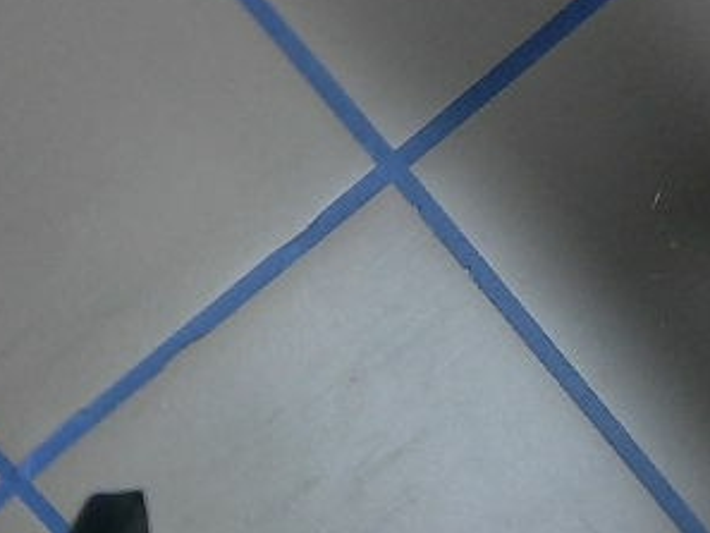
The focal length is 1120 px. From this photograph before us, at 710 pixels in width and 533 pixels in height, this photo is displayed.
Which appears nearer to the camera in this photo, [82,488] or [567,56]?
[567,56]

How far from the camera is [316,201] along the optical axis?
0.47 metres

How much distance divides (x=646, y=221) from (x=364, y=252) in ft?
0.39

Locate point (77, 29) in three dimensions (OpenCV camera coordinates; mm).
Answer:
(-113, -97, 460)

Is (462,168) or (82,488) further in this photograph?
(82,488)

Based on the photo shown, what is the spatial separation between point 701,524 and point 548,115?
0.19 metres

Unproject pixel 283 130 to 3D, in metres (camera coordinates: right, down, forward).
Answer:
(-0.029, -0.056, 0.463)

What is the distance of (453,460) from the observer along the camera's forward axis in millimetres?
483

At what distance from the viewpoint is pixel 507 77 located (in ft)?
1.49

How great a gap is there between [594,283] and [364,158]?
10.9 cm

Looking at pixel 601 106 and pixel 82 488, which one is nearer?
pixel 601 106

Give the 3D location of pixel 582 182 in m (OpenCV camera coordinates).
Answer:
(0.094, -0.035, 0.459)

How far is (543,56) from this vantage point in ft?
1.48

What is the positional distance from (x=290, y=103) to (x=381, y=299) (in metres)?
0.09

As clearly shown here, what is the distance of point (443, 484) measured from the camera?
1.591 ft

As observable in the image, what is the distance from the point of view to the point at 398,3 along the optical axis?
17.77 inches

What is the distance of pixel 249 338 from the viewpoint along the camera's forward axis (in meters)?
0.48

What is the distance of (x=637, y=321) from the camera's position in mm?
468

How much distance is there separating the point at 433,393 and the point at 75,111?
191 millimetres

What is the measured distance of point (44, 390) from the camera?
487 millimetres

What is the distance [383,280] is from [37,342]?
15.0 cm
